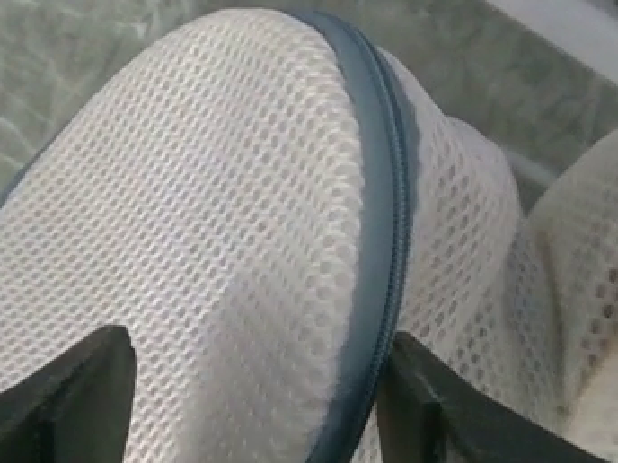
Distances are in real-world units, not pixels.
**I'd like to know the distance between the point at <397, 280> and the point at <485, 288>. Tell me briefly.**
It comes to 4.1 cm.

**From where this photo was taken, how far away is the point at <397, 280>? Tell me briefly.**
Somewhere near 13.3 cm.

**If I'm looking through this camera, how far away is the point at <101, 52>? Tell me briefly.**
It's roughly 34.3 cm from the lens.

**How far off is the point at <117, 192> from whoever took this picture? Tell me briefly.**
Around 18.9 cm.

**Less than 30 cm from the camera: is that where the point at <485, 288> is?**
yes

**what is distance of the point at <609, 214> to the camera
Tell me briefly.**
17.8 cm or so.

